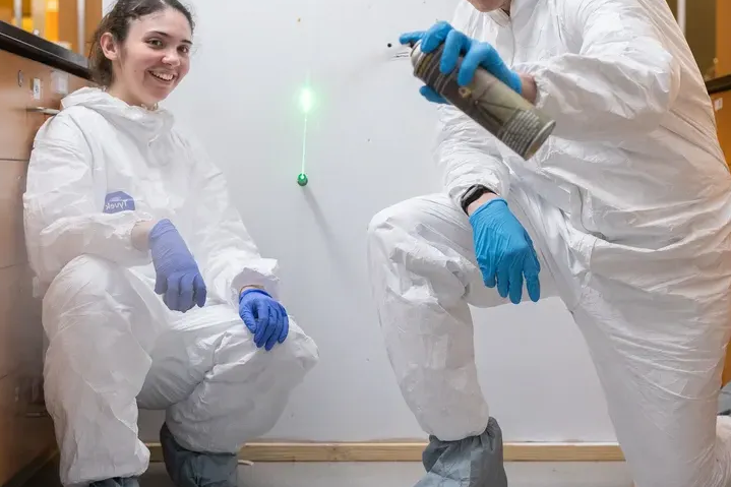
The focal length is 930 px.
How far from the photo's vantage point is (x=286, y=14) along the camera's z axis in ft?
6.60

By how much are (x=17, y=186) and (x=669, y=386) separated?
119 centimetres

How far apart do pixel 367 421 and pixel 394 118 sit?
2.20 feet

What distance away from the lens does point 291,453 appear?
205 centimetres

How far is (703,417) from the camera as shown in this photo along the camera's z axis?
160cm

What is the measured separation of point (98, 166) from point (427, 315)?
0.66 m

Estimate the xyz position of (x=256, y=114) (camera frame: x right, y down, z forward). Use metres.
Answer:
(-0.24, -0.28, 2.03)

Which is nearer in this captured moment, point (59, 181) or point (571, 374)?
point (59, 181)

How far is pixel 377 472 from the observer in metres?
1.96

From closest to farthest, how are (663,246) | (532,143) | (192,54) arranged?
1. (532,143)
2. (663,246)
3. (192,54)

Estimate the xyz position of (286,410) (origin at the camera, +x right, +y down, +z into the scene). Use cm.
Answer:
(-17, 37, 206)

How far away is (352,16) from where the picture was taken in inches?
79.0

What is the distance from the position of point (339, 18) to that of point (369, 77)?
14cm

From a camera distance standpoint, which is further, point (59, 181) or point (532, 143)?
point (59, 181)

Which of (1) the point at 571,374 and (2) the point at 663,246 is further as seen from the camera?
(1) the point at 571,374

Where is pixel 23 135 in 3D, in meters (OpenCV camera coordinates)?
(-0.62, -0.19, 1.68)

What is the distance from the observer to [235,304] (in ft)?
5.95

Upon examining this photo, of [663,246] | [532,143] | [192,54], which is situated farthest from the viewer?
[192,54]

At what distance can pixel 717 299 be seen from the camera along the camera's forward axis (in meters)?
1.57

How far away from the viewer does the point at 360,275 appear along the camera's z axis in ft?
6.72

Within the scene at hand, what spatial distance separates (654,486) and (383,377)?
25.2 inches

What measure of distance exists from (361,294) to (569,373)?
493 mm

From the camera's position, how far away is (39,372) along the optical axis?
1778 millimetres
